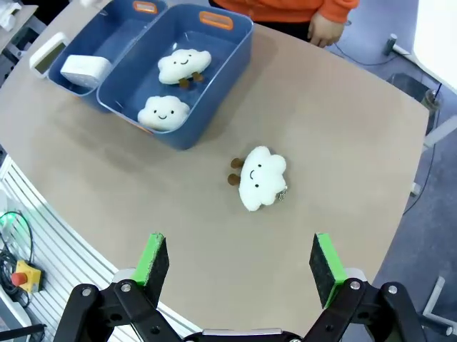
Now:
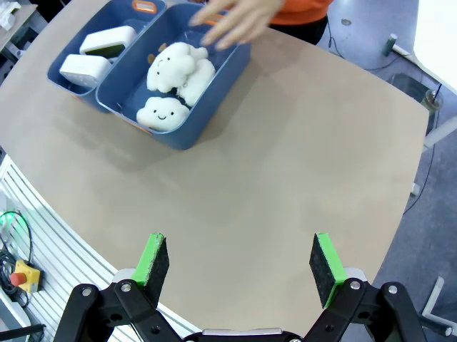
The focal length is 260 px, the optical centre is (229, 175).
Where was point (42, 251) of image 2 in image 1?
[43, 251]
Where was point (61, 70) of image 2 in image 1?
[62, 71]
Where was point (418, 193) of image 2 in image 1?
[419, 193]
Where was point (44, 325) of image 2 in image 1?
[45, 325]
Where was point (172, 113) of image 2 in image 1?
[172, 112]
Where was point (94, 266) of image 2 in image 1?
[95, 266]
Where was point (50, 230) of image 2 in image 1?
[51, 230]
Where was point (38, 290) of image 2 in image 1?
[39, 290]
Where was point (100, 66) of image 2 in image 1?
[100, 66]
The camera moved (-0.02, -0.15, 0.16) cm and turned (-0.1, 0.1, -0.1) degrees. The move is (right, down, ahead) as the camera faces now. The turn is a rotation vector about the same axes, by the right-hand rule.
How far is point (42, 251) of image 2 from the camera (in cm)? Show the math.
Same point in image 1: (43, 251)
Lens distortion: too large to triangulate
Estimated depth ≈ 60.3 cm
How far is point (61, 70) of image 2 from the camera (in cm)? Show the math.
Same point in image 1: (62, 71)
Lens distortion: too large to triangulate
Estimated depth ≈ 46.5 cm
